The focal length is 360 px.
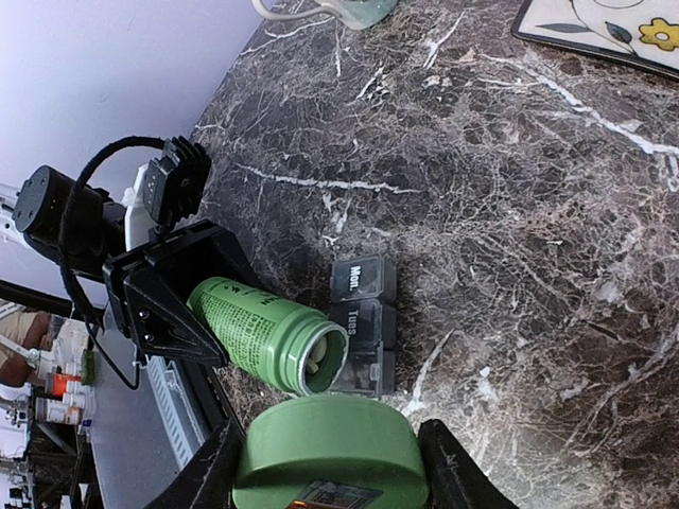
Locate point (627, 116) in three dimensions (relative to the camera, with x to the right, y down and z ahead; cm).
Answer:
(16.9, -7.9, 14.7)

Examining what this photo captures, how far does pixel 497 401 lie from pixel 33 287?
863mm

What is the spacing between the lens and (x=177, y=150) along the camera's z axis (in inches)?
7.61

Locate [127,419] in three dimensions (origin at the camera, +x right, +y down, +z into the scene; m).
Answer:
(-0.318, 0.259, 0.473)

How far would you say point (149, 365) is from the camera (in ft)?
1.495

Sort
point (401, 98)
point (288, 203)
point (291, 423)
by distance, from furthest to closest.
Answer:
point (288, 203)
point (401, 98)
point (291, 423)

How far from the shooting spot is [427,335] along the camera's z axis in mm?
203

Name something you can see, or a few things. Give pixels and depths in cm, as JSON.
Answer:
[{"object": "green cap", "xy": [329, 452], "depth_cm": 7.0}]

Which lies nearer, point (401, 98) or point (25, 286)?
point (401, 98)

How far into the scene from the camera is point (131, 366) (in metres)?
0.510

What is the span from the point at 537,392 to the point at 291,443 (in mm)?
137

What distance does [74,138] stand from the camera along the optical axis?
0.540 m

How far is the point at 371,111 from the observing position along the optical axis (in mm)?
294

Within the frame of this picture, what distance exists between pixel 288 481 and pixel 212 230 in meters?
0.223

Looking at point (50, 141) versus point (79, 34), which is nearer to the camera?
point (79, 34)

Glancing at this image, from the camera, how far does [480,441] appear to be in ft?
0.528

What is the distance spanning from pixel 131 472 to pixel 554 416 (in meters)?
0.559

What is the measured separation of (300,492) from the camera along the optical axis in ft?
0.247
